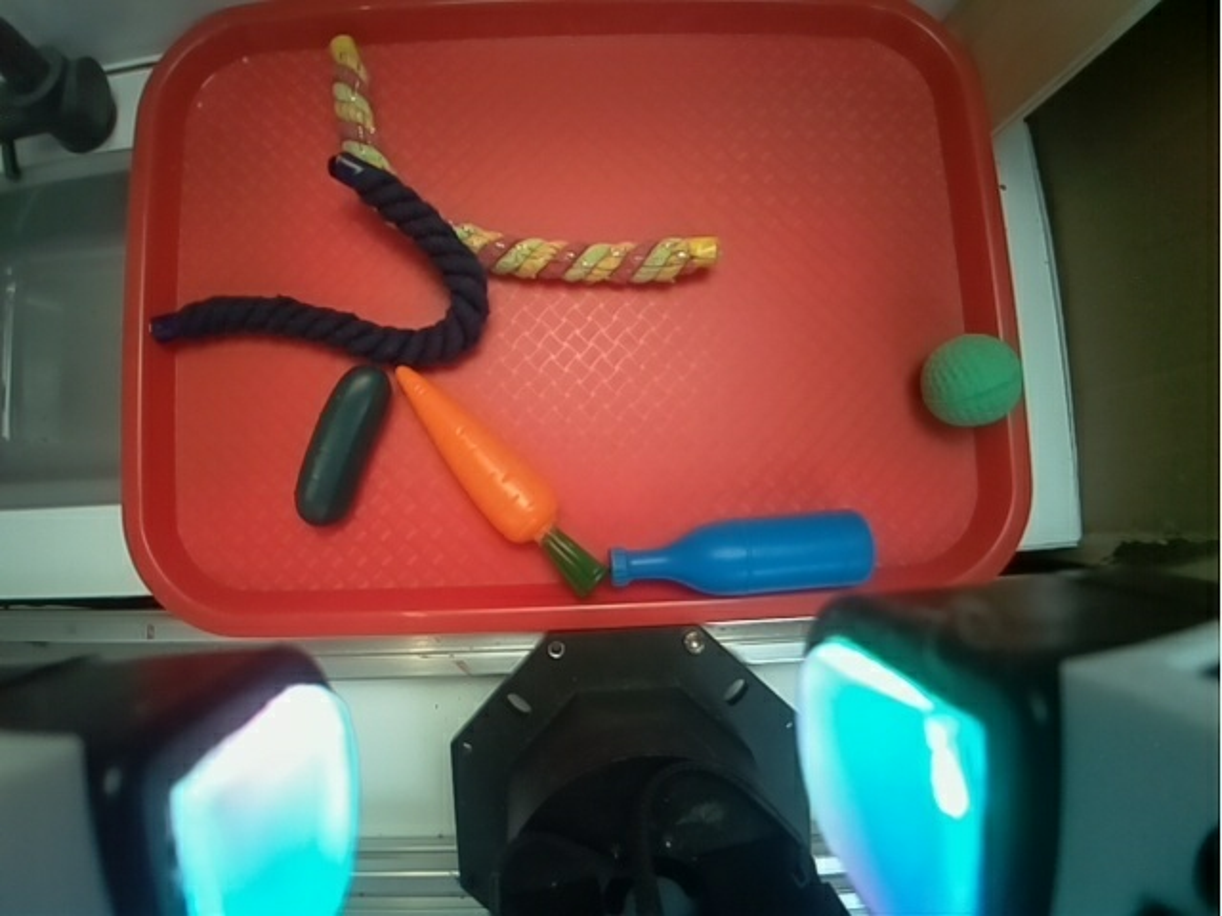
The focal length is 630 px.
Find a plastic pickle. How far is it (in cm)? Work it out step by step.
Location: (340, 445)
Endpoints: (310, 524), (373, 366)
Apparent size = √((373 − 310)² + (524 − 366)²) = 170 px
Physical size ≈ 7.1 cm
Distance from the camera = focal length × physical size ÷ apparent size = 630 × 7.1 ÷ 170 = 26.3 cm
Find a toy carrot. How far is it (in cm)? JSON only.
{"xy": [480, 460], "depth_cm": 26.1}
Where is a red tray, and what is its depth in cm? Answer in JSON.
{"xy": [802, 115], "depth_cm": 29.6}
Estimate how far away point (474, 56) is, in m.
0.294
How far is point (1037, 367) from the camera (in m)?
0.302
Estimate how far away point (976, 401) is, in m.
0.265
